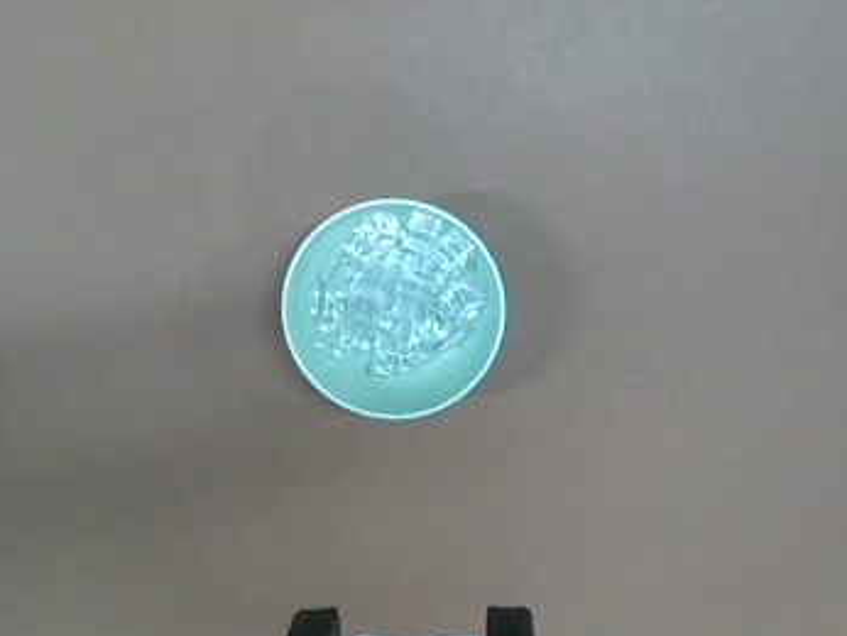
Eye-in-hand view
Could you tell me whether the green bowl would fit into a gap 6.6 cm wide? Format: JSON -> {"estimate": false}
